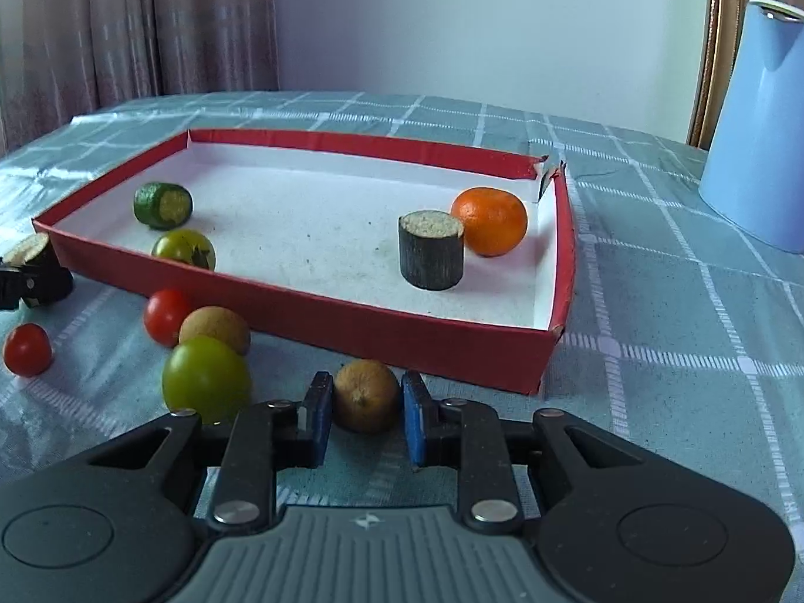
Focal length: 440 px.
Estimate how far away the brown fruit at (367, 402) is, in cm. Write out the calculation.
Physical size ≈ 2.4 cm
Opposite edges: (367, 360), (367, 433)
Size in the image = 433 − 360 = 73 px
Depth = focal length × physical size / size in the image = 440 × 2.4 / 73 = 14.5 cm
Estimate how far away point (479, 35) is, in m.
0.948
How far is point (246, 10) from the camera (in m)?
1.155
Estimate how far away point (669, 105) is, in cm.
77.0
